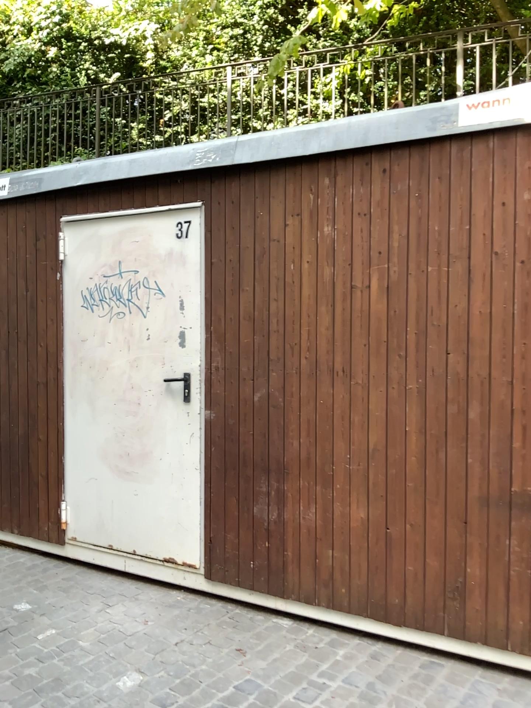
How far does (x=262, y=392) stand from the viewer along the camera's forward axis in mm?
3014

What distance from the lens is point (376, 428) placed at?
274 cm

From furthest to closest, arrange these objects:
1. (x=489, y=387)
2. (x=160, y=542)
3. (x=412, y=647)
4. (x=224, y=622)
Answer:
1. (x=160, y=542)
2. (x=224, y=622)
3. (x=412, y=647)
4. (x=489, y=387)

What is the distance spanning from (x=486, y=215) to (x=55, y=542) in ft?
10.4

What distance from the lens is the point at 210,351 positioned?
10.3ft

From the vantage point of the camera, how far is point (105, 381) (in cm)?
351

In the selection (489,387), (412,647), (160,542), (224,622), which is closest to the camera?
(489,387)

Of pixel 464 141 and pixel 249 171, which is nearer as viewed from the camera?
pixel 464 141

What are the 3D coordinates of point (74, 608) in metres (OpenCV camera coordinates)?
(-1.01, 1.35, 3.10)

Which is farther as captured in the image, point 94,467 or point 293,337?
point 94,467

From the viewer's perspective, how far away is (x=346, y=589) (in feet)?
9.32

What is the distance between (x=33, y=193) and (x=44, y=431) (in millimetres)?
1519

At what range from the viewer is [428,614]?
266cm

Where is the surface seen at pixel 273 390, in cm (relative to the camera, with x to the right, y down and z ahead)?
(4, 19, 298)

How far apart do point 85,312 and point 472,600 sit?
8.52 feet

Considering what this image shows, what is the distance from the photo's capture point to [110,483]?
351 cm

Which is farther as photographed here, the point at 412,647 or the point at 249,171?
the point at 249,171

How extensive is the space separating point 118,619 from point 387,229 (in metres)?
2.33

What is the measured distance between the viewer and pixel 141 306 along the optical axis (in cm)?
337

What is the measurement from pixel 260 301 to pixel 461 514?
1.38m

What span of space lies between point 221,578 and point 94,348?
152 centimetres

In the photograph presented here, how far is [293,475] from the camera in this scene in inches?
116

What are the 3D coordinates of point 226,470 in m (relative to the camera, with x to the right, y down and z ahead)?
(-0.21, 0.63, 3.13)
